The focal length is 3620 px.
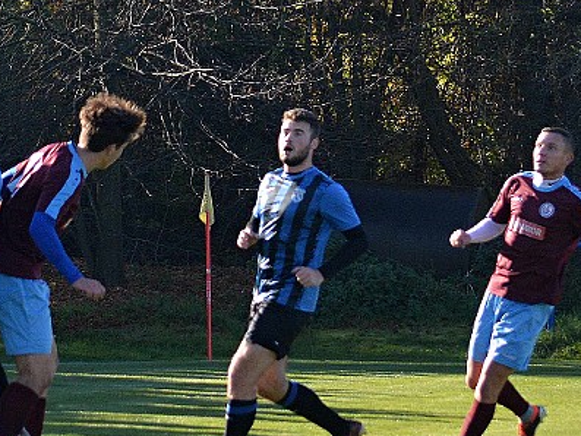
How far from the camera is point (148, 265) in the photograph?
53964 millimetres

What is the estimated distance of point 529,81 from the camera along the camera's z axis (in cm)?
5079

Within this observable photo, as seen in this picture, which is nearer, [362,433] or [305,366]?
[362,433]

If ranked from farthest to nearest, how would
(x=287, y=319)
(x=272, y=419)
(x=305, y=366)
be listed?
(x=305, y=366) → (x=272, y=419) → (x=287, y=319)

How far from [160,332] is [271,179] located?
89.6ft

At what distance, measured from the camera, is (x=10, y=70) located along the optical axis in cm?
4725

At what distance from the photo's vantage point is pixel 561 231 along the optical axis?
1922 centimetres

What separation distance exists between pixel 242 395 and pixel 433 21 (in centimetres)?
3382

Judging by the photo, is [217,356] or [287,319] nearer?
[287,319]

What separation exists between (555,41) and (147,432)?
2740 cm

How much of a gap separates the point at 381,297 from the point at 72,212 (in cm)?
3033

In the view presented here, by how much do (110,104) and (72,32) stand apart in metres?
30.0

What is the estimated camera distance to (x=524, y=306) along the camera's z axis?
62.7 ft

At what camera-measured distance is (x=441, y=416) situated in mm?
26034

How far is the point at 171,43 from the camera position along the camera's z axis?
4647 centimetres

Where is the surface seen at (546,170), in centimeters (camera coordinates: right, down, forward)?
(137, -26, 1946)

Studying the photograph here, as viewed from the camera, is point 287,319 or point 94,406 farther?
point 94,406

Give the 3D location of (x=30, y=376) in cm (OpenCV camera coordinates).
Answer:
(-117, 71, 1620)

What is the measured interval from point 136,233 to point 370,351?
11231 millimetres

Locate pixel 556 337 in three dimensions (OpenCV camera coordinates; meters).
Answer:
(3.05, 1.37, 41.52)

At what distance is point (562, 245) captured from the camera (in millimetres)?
19240

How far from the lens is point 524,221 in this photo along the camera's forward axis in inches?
763

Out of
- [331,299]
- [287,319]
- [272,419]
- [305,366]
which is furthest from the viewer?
[331,299]
